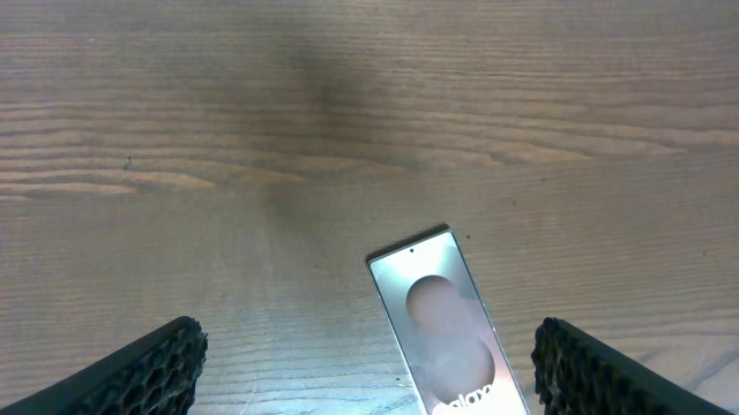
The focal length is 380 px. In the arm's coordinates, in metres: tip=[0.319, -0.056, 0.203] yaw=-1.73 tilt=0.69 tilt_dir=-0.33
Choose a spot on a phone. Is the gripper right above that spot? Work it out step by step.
Phone: at (455, 357)
Where the gripper would land: (333, 307)
Offset right in the picture: about 0.096 m
Offset up in the picture: about -0.038 m
Picture right, in the arm's axes = (cos(yaw), sin(yaw)) = (cos(-1.73), sin(-1.73)) = (-0.159, -0.987)
Picture up, in the arm's axes = (-sin(yaw), cos(yaw)) = (0.987, -0.159)
Move = offset right * picture right + offset up * picture up = 0.096 * (-0.159, -0.987) + (-0.038) * (0.987, -0.159) = (-0.053, -0.089) m
New position = tip + move = (0.319, -0.056) + (-0.053, -0.089) = (0.266, -0.145) m
Distance to move = sqrt((-0.053)^2 + (-0.089)^2) = 0.104 m
Lined up (within 0.02 m)? 0.104 >= 0.02, so no
